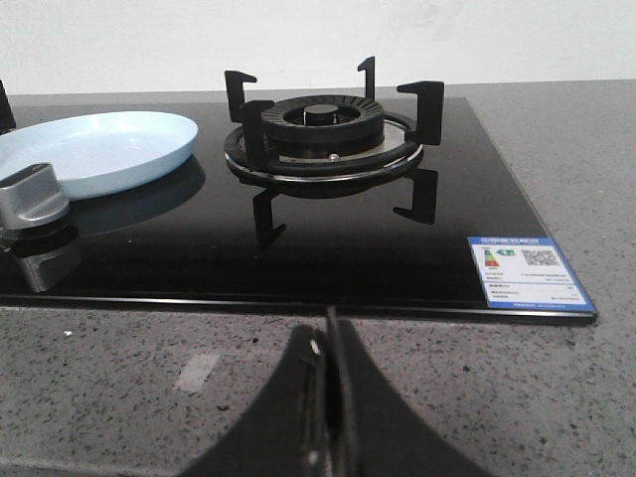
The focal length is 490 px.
Is the blue label @ [527, 270] beyond where the jaws end up after a 3.6 in advance along their pointing direction? Return a boolean.
Answer: True
Sideways distance, fingertips to the blue label @ [527, 270]?
Answer: 4.1 in right, more or less.
